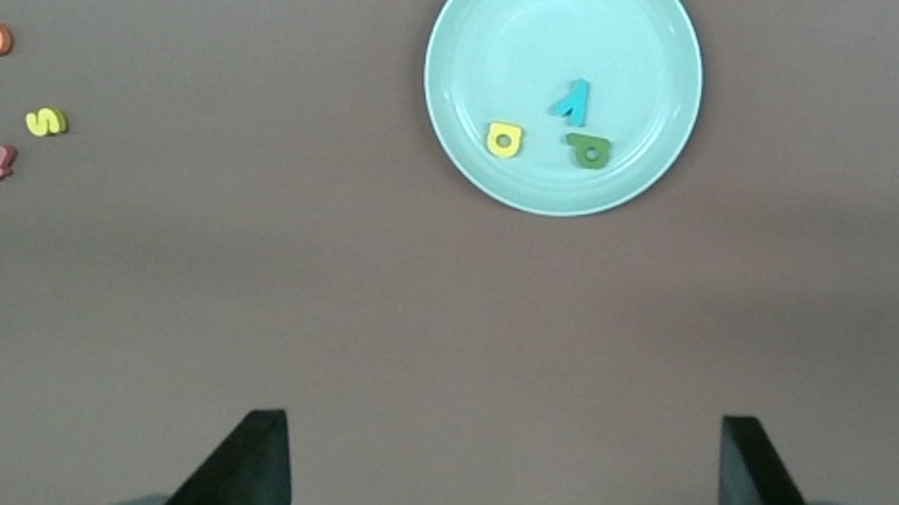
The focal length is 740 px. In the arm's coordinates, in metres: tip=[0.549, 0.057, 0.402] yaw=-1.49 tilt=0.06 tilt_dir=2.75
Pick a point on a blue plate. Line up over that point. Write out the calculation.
Blue plate: pixel (561, 42)
Going straight down, the gripper lands at: (554, 154)
Error right in the image ≈ 0.006 m
Error up in the image ≈ 0.083 m
Image right, in the arm's axes = (cos(yaw), sin(yaw)) = (cos(-1.49), sin(-1.49)) = (0.081, -0.997)
Image up, in the arm's axes = (-sin(yaw), cos(yaw)) = (0.997, 0.081)
Move = error right · image right + error up · image up = 0.006 · (0.081, -0.997) + 0.083 · (0.997, 0.081) = (0.083, 0.001) m
Goal = tip + move = (0.549, 0.057) + (0.083, 0.001) = (0.632, 0.058) m
Length of the move = √(0.083² + 0.001²) = 0.083 m
Lined up before the move (within 0.02 m)? 0.083 ≥ 0.02, so no
